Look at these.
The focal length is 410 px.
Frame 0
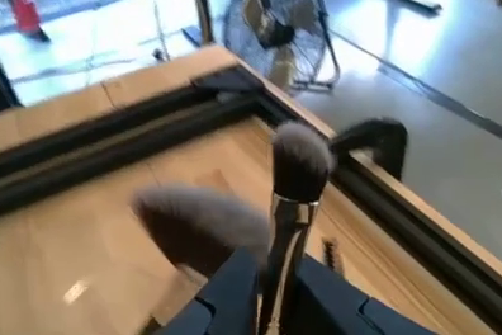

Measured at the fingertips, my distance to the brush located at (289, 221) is 2.9 cm.
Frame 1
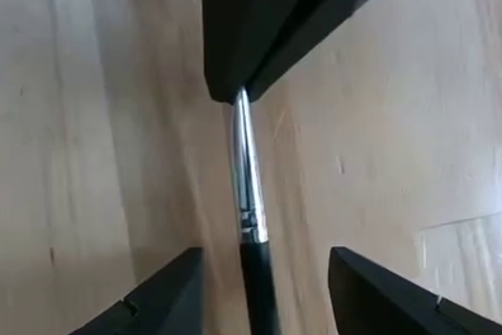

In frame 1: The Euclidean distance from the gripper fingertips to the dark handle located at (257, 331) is 1.9 cm.
